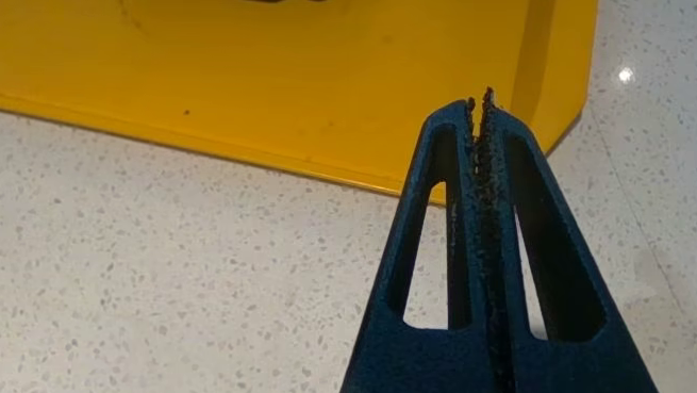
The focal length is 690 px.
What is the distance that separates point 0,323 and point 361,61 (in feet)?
0.771

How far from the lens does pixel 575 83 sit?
356 millimetres

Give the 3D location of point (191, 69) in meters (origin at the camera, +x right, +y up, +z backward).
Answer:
(-0.092, 0.074, -0.405)

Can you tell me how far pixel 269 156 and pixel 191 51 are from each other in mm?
90

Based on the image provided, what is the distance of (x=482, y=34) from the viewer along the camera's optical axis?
405 millimetres

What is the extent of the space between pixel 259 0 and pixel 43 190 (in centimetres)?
16.5

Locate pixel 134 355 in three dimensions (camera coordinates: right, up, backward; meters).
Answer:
(-0.105, -0.078, -0.349)

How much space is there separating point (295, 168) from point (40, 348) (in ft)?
0.502

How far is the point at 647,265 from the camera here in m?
0.351

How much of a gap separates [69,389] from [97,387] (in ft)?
0.044

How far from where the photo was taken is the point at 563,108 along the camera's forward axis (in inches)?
13.86

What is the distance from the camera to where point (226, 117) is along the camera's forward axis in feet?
1.284

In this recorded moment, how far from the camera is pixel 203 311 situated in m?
0.355

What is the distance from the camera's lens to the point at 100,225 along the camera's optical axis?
37.4cm

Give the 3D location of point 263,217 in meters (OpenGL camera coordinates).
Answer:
(-0.045, -0.011, -0.371)

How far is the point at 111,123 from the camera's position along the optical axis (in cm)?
38.3

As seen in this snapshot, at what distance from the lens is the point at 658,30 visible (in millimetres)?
403
